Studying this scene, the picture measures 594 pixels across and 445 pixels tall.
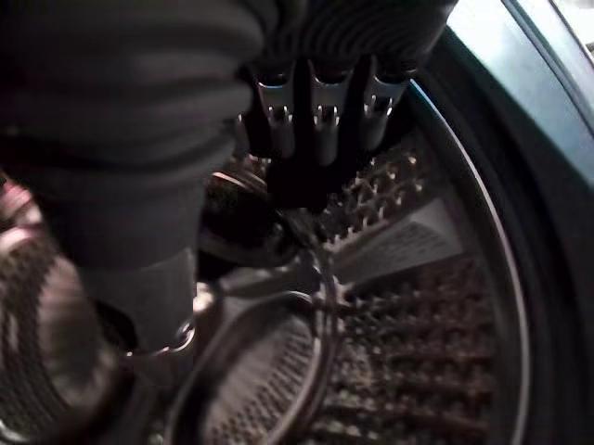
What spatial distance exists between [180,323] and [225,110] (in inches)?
2.44

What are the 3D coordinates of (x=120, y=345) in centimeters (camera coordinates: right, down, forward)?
(-4.9, 3.2, 8.8)

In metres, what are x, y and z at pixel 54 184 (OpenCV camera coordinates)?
(-0.040, -0.009, 0.051)

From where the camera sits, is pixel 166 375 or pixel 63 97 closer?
pixel 63 97

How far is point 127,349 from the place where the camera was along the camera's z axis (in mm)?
89

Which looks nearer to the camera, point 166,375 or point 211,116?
point 211,116

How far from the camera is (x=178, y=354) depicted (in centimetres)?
9.5

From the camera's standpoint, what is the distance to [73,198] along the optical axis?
5.4 cm

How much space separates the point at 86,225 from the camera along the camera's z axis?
59 mm

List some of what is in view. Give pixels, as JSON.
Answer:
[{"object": "perforated drum", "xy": [408, 306]}]

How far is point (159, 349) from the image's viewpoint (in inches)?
3.59

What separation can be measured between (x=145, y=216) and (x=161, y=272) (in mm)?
17

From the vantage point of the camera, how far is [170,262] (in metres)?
0.07

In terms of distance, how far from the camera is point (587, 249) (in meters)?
0.10

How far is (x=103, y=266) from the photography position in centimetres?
6.6

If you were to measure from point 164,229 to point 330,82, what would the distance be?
8.6cm
